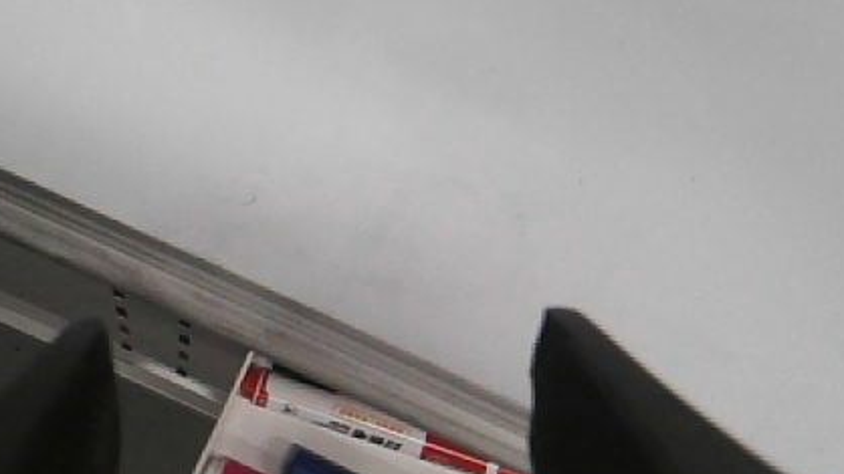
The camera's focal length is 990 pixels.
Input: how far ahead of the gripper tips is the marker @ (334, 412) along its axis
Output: roughly 25.5 cm
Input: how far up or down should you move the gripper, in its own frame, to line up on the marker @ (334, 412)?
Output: down by 19.6 cm
